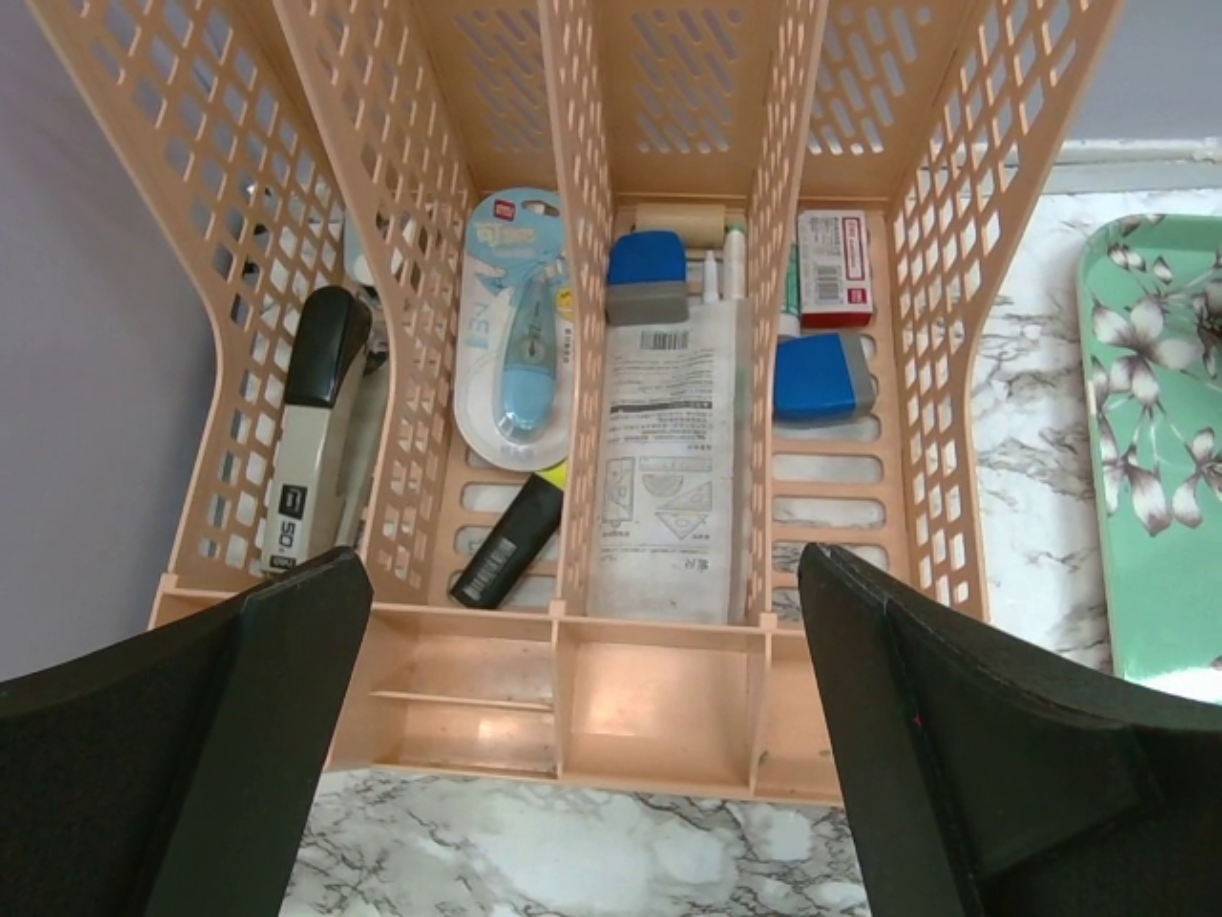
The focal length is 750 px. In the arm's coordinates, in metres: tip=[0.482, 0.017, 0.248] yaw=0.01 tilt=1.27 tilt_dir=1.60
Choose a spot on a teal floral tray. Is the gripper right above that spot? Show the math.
Teal floral tray: at (1152, 268)
Spot straight below the gripper: (627, 681)
Offset right in the image ≈ 0.295 m
Offset up in the image ≈ 0.219 m
Image right, in the arm's axes = (cos(yaw), sin(yaw)) = (cos(0.01), sin(0.01)) = (1.000, 0.010)
Image up, in the arm's axes = (-sin(yaw), cos(yaw)) = (-0.010, 1.000)
Move = offset right · image right + offset up · image up = 0.295 · (1.000, 0.010) + 0.219 · (-0.010, 1.000) = (0.293, 0.222) m
Goal = tip + move = (0.482, 0.017) + (0.293, 0.222) = (0.775, 0.239) m
Length of the move = √(0.293² + 0.222²) = 0.368 m
Lined up (within 0.02 m)? 0.368 ≥ 0.02, so no
